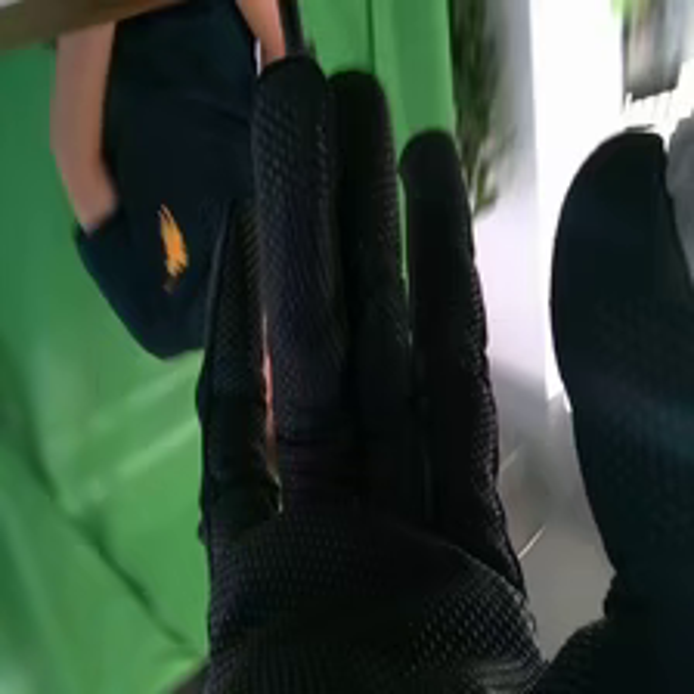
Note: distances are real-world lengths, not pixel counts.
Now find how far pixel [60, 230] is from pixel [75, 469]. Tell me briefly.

It's about 43.0 centimetres.

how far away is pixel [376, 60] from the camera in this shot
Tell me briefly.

Pixel [376, 60] sits about 128.1 centimetres away.

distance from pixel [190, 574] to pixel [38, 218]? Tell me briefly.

Best guess: 82.6 centimetres.

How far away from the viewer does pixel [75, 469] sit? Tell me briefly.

Pixel [75, 469] sits about 113.0 centimetres away.

